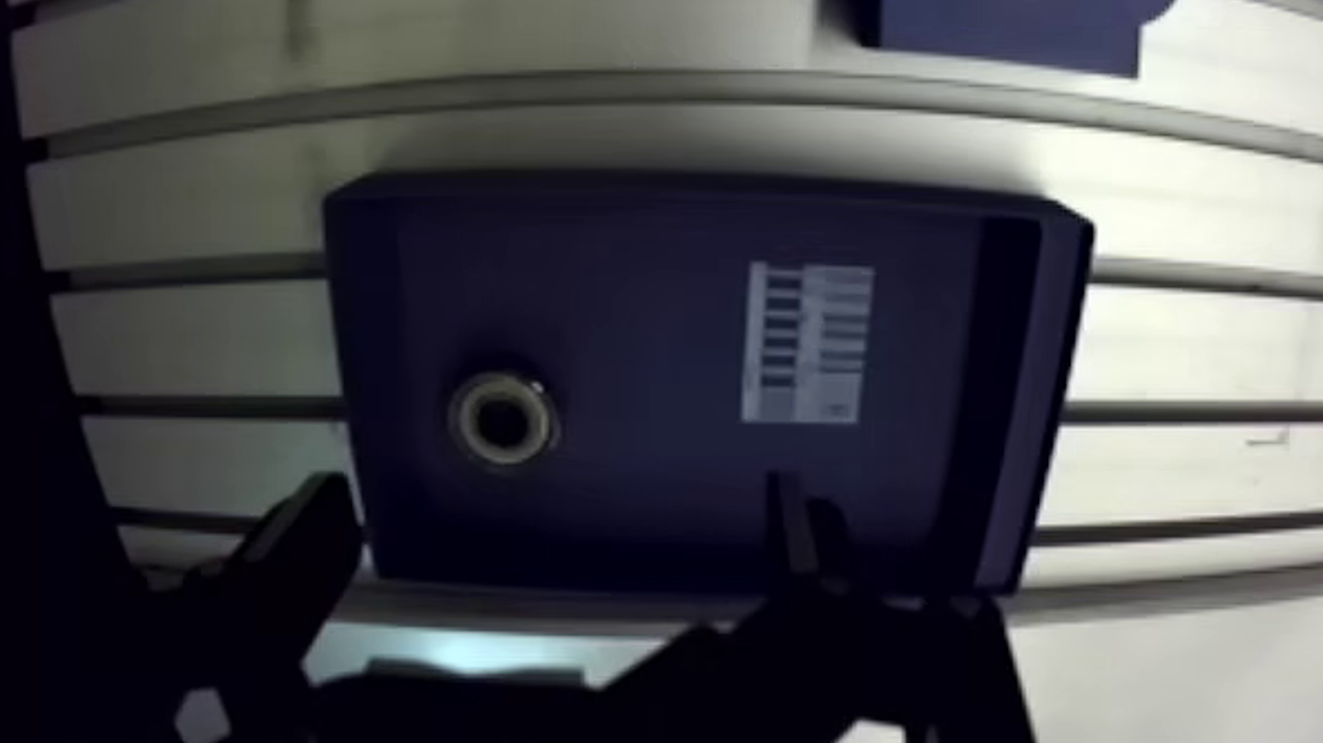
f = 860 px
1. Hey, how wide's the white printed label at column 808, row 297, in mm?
36 mm.
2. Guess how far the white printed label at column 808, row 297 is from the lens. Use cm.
25 cm.
